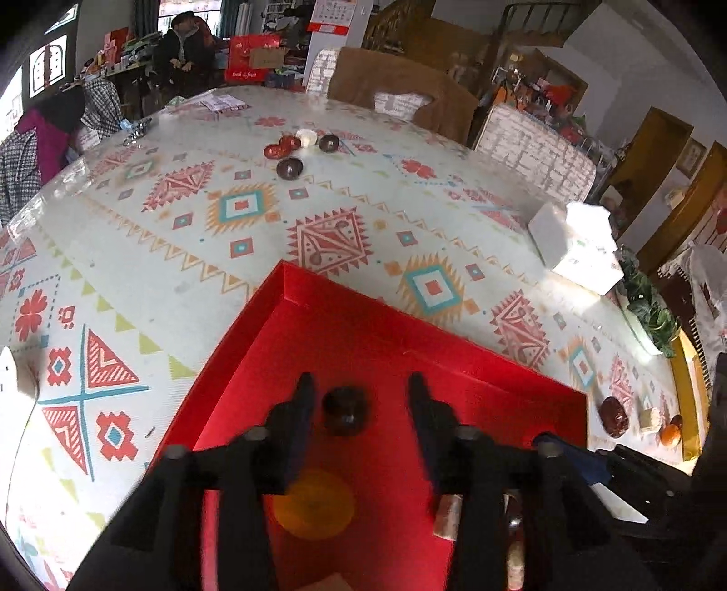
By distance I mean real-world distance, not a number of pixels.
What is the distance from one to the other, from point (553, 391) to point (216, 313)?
239 millimetres

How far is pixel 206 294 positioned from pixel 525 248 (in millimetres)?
346

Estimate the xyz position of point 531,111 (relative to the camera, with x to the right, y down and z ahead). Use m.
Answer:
(1.623, -1.867, 1.816)

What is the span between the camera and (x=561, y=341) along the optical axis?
0.746 feet

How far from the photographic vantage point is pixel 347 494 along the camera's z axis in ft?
0.34

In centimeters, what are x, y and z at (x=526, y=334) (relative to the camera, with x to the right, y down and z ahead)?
(14.7, 2.5, 21.9)

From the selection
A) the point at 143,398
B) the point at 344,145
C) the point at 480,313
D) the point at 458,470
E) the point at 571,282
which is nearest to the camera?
the point at 458,470

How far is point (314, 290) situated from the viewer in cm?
16.4

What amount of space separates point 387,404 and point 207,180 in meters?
0.28

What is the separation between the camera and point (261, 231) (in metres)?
0.22

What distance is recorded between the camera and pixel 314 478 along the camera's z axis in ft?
0.34

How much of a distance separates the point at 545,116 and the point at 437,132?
2.42 metres

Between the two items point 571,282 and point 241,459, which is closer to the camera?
point 241,459

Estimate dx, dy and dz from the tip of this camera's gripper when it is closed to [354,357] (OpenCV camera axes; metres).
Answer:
(-0.005, -0.004, 0.038)

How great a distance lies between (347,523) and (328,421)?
0.05 m

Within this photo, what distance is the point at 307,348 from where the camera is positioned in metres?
0.17

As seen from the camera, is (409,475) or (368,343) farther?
(368,343)

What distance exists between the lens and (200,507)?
55 millimetres

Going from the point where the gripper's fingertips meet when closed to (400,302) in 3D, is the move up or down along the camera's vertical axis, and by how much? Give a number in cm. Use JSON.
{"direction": "up", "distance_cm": 3.8}

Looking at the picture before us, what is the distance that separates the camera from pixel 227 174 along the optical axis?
0.831 ft

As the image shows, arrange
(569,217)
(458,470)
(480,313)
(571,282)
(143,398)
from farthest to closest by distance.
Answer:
1. (571,282)
2. (569,217)
3. (480,313)
4. (143,398)
5. (458,470)

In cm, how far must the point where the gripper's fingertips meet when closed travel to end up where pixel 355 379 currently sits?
3.1

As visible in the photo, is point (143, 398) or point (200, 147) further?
point (200, 147)

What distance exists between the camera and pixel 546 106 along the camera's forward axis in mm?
1799

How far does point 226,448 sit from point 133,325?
0.14 meters

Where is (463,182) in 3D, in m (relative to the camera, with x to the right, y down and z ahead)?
(0.149, -0.181, 0.363)

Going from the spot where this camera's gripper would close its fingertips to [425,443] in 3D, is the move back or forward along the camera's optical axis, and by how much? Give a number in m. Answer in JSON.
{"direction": "back", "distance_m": 0.054}
